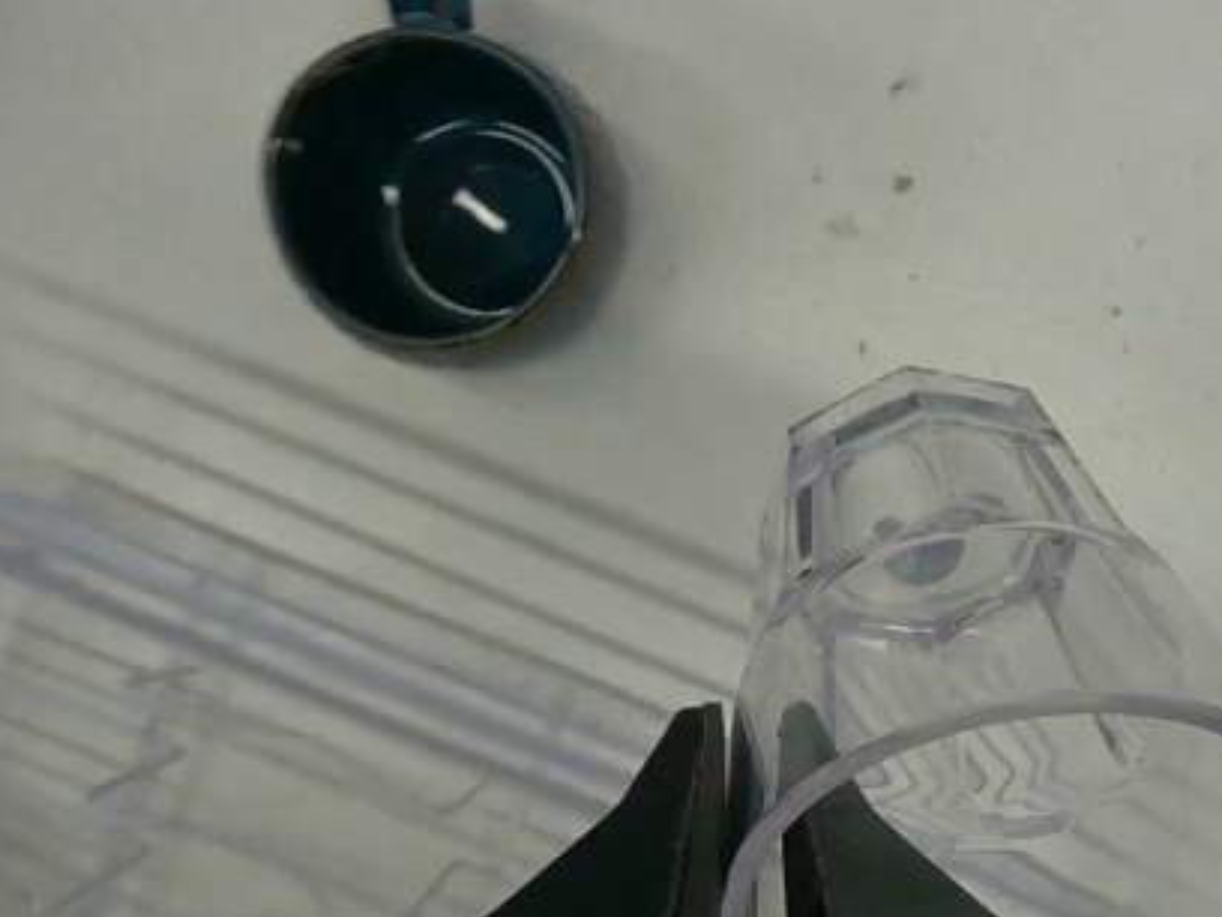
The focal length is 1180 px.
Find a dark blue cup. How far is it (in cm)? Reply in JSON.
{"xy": [423, 148], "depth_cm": 31.7}
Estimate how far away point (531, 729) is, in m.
0.357
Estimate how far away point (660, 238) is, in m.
0.334
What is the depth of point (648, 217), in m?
0.333
